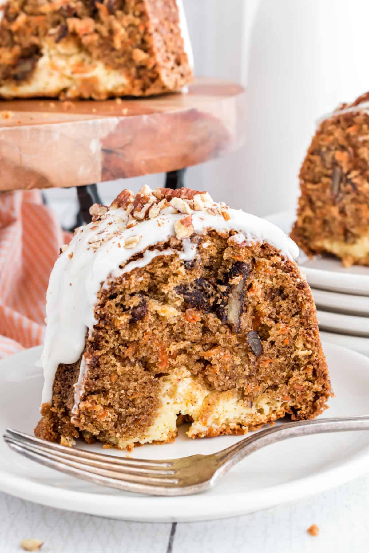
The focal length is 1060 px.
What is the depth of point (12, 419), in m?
0.377
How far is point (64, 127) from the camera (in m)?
0.444
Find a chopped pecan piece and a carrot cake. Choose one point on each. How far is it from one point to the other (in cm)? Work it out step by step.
Chopped pecan piece: at (233, 295), depth ~ 37.3 cm
Carrot cake: at (176, 326), depth ~ 37.0 cm
Difference across the image ~ 2.3 cm
Depth difference = 37.3 - 37.0 = 0.3 cm
Distance = sqrt(difference across the image**2 + depth difference**2) = sqrt(2.3**2 + 0.3**2) = 2.3 cm
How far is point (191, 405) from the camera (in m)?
0.380
